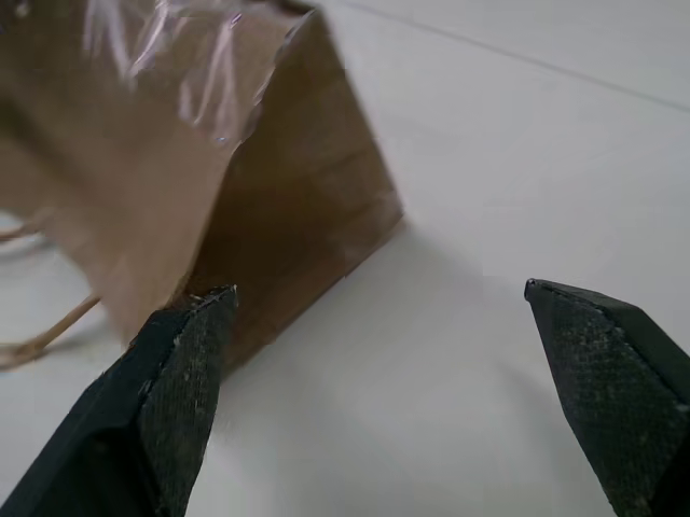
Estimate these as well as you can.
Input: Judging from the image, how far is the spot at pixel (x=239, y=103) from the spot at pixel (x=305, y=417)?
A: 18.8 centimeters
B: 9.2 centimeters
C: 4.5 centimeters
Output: B: 9.2 centimeters
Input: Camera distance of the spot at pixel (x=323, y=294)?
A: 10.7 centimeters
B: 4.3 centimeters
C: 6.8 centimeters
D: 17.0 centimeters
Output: D: 17.0 centimeters
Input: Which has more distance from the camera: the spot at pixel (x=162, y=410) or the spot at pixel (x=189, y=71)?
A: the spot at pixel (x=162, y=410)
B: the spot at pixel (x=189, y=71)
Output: B: the spot at pixel (x=189, y=71)
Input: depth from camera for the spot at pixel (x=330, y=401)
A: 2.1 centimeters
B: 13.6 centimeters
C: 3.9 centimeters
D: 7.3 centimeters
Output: B: 13.6 centimeters
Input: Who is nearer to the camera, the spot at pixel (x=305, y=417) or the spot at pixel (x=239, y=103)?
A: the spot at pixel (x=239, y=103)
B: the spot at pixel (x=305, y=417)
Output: A: the spot at pixel (x=239, y=103)
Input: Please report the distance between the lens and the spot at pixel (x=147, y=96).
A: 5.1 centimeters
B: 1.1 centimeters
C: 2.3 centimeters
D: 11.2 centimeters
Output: D: 11.2 centimeters
